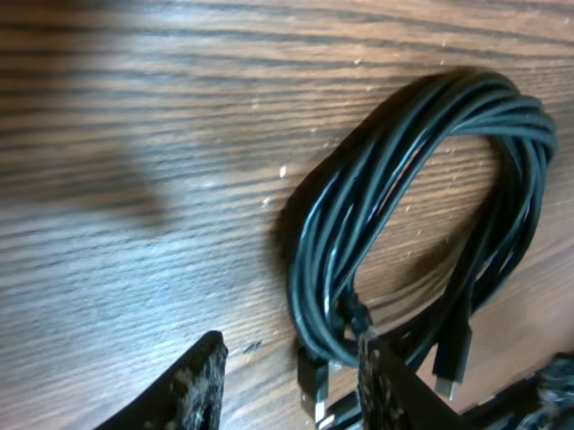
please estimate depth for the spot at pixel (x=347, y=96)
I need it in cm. Roughly 10.8 centimetres from the viewpoint.
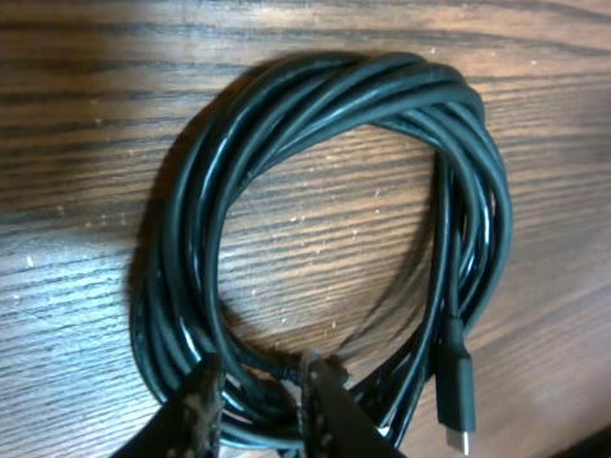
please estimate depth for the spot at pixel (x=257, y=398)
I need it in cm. Roughly 12.8 centimetres from the viewpoint.
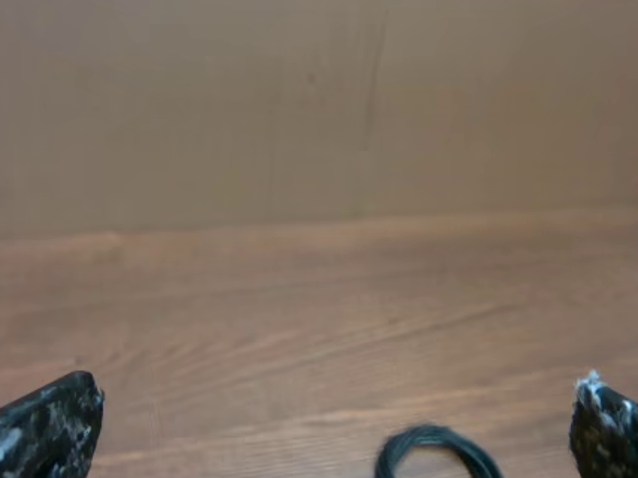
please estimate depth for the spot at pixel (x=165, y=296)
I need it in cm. Roughly 61.1 centimetres from the viewpoint.
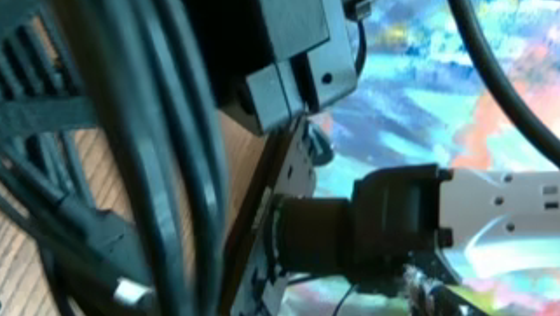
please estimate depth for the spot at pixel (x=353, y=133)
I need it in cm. Roughly 115.9 centimetres from the viewpoint.
